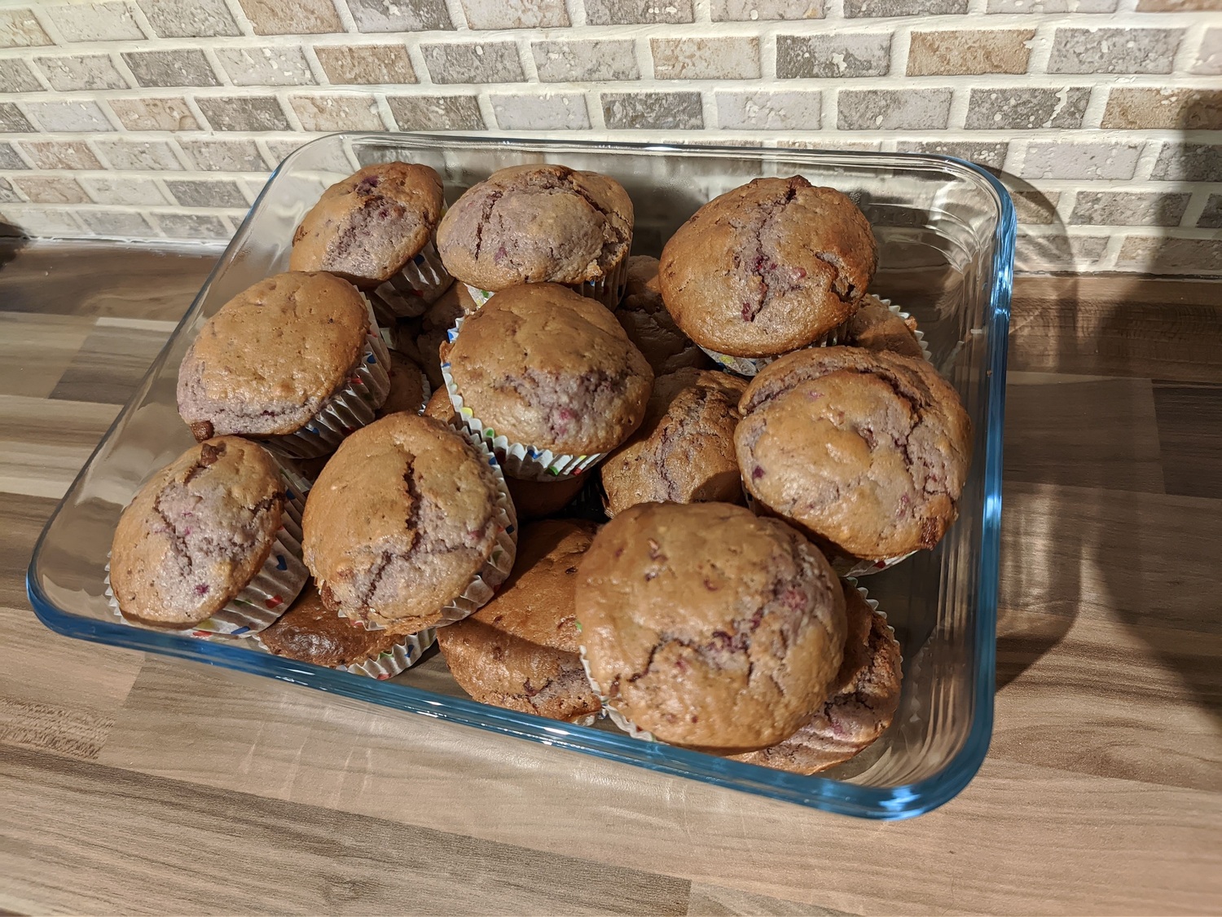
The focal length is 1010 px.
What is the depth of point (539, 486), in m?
0.349
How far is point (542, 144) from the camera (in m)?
0.397
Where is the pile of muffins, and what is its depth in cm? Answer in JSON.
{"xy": [566, 456], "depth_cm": 32.2}
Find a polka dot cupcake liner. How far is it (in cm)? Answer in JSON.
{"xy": [263, 582], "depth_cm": 32.7}
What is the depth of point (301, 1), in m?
0.388
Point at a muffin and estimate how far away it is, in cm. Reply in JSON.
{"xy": [709, 625], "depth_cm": 26.6}
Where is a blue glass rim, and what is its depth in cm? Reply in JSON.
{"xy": [583, 734], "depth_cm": 27.0}
